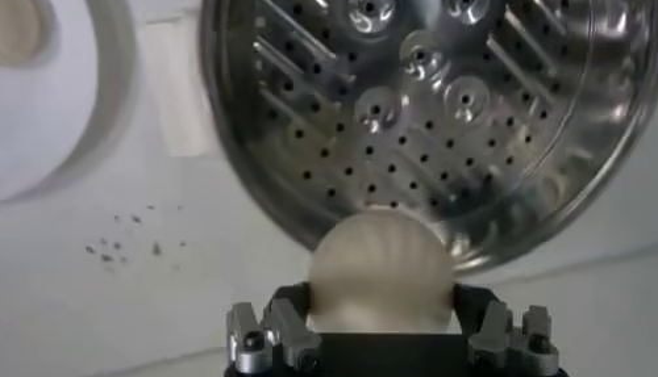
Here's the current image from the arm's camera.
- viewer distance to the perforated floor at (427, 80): 32 cm
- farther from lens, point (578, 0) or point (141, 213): point (141, 213)
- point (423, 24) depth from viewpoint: 31 cm
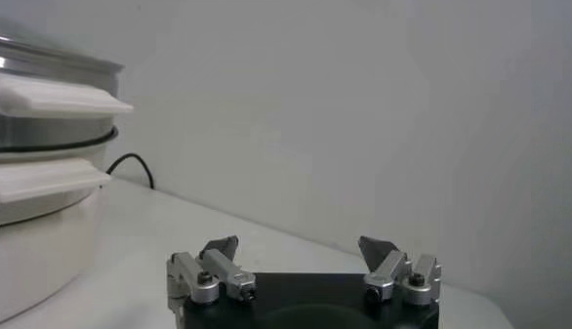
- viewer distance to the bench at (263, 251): 48 cm
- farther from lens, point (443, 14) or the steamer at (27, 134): point (443, 14)
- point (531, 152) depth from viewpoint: 44 cm
